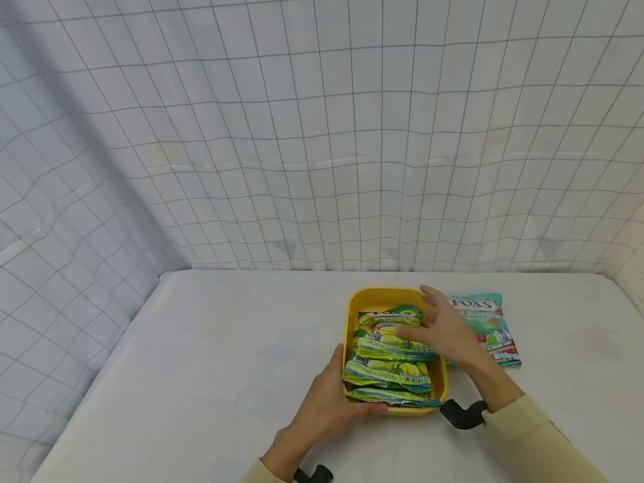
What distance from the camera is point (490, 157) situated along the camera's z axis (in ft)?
1.72

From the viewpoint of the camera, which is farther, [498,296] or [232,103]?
[498,296]

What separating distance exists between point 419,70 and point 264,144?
0.27 metres

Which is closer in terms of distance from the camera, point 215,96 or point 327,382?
point 327,382

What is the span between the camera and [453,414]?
0.43 metres

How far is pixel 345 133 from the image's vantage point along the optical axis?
0.54 m

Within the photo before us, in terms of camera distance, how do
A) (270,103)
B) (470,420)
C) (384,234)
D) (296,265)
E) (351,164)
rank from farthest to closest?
(296,265) → (384,234) → (351,164) → (270,103) → (470,420)

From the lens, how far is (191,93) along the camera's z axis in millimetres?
513

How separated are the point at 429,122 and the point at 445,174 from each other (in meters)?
0.11

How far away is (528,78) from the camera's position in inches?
17.79

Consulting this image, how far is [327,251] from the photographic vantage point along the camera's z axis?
0.72m

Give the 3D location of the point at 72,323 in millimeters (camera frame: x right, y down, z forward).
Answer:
(-429, 158, 584)

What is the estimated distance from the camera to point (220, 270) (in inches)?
31.29

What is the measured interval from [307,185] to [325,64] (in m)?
0.22

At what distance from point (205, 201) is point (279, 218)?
0.15 meters

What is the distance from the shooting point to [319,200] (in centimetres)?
62.7

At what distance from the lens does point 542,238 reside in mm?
643

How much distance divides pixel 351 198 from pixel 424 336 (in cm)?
31.4

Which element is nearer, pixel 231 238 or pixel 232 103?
pixel 232 103

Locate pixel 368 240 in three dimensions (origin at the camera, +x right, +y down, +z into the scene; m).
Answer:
(0.102, -0.002, 0.697)

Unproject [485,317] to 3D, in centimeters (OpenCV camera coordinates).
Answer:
(30.3, 15.6, 57.7)

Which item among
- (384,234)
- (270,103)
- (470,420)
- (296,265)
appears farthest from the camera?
(296,265)

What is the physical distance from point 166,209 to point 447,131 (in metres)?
0.56
